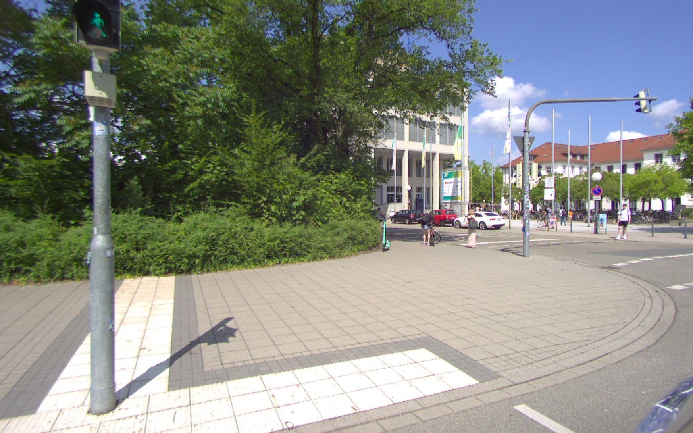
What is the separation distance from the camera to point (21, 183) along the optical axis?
797cm

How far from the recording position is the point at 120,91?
2.99 m

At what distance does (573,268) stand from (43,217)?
12326 millimetres

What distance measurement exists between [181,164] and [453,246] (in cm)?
1120

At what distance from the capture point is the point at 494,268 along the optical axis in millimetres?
9924

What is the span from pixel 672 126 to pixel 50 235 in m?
34.7

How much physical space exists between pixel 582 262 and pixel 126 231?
40.3 feet

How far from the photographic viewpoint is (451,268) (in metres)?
9.54

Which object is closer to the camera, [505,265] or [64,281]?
[64,281]

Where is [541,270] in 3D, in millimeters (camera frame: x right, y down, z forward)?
(4849, 1289, 9763)

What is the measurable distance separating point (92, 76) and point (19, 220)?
6.61 metres

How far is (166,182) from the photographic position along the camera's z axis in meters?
10.1

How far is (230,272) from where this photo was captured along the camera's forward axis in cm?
857

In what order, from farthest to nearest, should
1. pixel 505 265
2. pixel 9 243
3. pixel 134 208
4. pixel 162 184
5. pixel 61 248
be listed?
pixel 505 265, pixel 162 184, pixel 134 208, pixel 61 248, pixel 9 243

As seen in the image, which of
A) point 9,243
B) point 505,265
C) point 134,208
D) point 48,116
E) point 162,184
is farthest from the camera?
point 48,116

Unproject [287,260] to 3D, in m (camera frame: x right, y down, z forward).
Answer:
(-1.48, 1.07, 9.95)

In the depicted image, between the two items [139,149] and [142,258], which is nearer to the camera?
[142,258]

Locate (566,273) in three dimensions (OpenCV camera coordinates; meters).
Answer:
(5.31, 1.31, 9.45)

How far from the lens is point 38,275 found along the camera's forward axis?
24.6ft

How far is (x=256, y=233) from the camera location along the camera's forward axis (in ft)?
31.5

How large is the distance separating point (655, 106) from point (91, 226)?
18595 mm

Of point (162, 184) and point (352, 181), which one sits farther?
point (352, 181)

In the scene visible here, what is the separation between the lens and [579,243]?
675 inches
